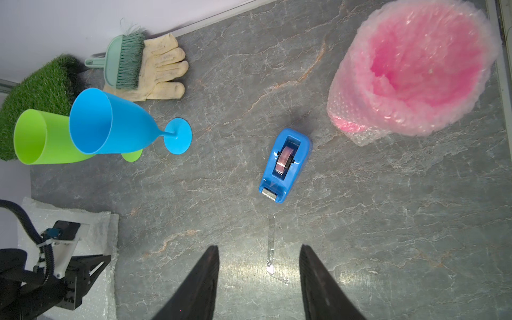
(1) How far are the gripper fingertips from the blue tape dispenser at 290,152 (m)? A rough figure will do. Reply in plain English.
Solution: Estimated at 0.20 meters.
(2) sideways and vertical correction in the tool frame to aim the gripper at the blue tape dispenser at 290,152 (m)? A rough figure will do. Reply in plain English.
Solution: You'd move 0.05 meters right and 0.03 meters down.
